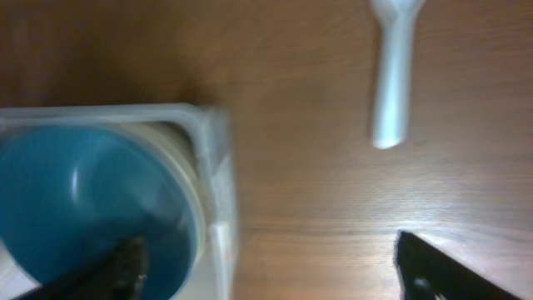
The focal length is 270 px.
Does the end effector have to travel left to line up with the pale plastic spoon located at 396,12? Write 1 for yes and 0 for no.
0

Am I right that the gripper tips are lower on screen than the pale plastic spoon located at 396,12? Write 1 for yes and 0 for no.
1

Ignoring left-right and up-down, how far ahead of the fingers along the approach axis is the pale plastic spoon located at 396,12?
16.7 cm

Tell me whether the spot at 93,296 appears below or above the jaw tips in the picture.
below

